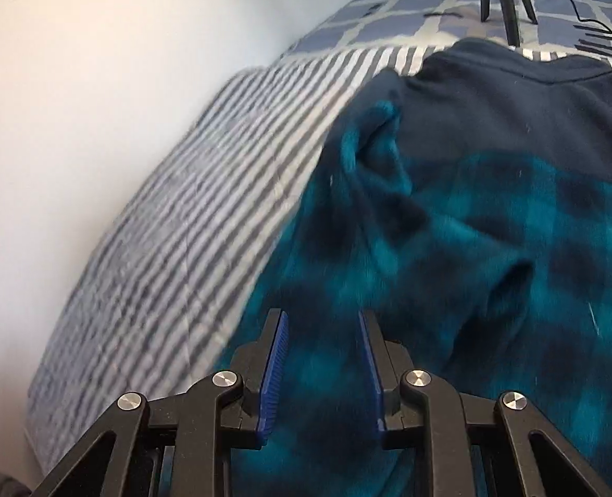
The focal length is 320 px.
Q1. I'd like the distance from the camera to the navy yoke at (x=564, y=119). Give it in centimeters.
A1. 17.5

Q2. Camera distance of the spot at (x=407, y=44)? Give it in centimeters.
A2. 37.1

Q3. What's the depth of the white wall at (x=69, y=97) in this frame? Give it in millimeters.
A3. 326

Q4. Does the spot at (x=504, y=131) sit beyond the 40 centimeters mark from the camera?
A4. no

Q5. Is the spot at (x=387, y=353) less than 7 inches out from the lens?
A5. yes

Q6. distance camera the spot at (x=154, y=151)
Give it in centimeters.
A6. 45.9

